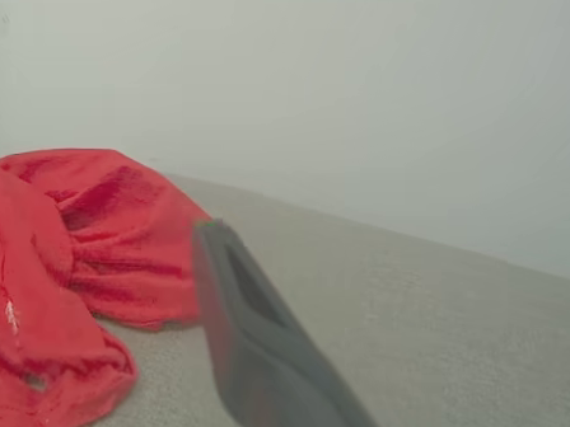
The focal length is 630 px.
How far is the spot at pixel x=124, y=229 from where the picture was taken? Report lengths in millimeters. About 379 mm from the camera.
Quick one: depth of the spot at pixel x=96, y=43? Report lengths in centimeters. 75.5 cm from the camera.
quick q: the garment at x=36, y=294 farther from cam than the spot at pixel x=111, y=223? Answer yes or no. no
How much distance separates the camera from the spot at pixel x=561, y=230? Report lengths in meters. It's roughly 0.728 m from the lens.
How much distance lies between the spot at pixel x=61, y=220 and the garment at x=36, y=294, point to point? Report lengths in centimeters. That's roughly 7.6 cm.
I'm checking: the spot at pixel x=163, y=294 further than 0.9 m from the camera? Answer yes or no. no
